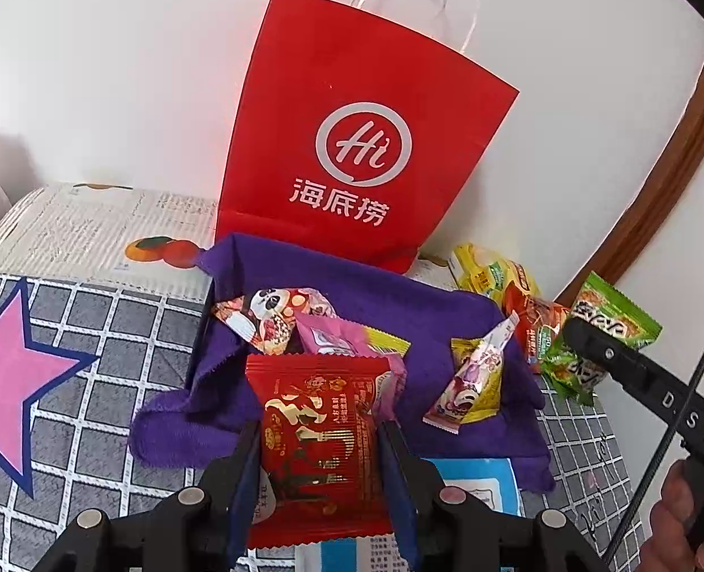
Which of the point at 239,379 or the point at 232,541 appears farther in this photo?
the point at 239,379

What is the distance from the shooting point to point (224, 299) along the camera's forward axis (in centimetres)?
27.1

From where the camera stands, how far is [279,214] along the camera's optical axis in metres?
0.33

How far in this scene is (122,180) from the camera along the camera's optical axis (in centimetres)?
36.5

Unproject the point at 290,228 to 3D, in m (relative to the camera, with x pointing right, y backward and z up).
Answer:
(-0.060, -0.345, 0.059)

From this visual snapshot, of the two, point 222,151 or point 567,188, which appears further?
point 567,188

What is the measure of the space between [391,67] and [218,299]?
0.777 ft

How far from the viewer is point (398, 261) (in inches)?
15.50

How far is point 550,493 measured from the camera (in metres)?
0.28

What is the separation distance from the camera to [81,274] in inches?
9.94

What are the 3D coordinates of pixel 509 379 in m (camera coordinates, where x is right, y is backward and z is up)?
(0.174, -0.344, -0.096)

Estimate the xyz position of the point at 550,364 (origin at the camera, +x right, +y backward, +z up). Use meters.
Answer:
(0.121, -0.183, -0.042)

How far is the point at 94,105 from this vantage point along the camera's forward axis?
291 mm

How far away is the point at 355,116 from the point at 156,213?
0.25 m

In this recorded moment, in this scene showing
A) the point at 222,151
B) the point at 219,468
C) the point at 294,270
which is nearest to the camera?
the point at 219,468

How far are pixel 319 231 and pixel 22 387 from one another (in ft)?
1.00

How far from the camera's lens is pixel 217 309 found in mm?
262

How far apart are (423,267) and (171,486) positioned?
411 millimetres

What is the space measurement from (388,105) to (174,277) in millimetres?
245

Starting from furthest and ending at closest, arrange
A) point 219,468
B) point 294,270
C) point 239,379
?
point 294,270, point 239,379, point 219,468

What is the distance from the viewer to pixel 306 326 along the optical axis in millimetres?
229

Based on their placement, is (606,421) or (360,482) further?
(606,421)

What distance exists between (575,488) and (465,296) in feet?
0.90
